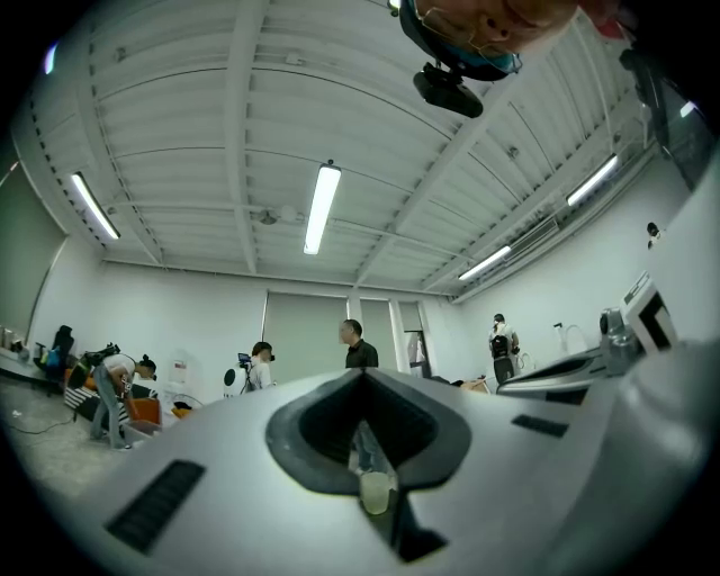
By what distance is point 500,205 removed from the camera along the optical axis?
188.7cm

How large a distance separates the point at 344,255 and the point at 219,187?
195.4cm

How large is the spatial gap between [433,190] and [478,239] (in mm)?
1656

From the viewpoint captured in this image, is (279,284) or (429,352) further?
(429,352)

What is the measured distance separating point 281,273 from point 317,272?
0.634 meters

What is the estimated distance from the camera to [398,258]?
2.923 metres

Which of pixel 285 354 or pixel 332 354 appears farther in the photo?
pixel 332 354

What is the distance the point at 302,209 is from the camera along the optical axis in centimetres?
183.9

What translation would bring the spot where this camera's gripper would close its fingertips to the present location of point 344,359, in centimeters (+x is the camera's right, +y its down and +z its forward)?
(-28.7, 121.6, 271.2)

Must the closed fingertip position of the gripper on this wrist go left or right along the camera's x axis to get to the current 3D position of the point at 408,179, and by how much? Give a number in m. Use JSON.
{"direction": "right", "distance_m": 0.506}

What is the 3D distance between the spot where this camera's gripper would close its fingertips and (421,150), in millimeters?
1899

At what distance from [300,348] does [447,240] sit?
2995 millimetres

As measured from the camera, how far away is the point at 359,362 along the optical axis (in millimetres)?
1419

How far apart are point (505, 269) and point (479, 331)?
68.21 inches

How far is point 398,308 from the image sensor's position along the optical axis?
3656 millimetres

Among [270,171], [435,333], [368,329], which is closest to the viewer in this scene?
[270,171]

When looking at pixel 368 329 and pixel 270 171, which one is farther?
pixel 368 329

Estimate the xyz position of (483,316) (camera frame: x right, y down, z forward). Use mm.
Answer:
(3176, 776, 3825)

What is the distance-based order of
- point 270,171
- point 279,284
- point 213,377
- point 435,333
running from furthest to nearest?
point 435,333 → point 279,284 → point 213,377 → point 270,171

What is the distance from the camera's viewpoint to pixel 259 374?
1.489 m

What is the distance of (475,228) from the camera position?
2335mm

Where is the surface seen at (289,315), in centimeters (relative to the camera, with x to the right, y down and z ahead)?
(-123.6, 50.0, 280.4)

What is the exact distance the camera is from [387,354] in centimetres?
315.7

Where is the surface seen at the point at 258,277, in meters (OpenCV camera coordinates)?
(-1.848, -0.173, 2.788)

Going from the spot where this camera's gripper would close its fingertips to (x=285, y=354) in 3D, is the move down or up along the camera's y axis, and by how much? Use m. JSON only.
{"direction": "down", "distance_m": 1.036}

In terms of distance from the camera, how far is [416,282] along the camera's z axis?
382.0 centimetres

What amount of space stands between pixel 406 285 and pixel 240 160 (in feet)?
11.430
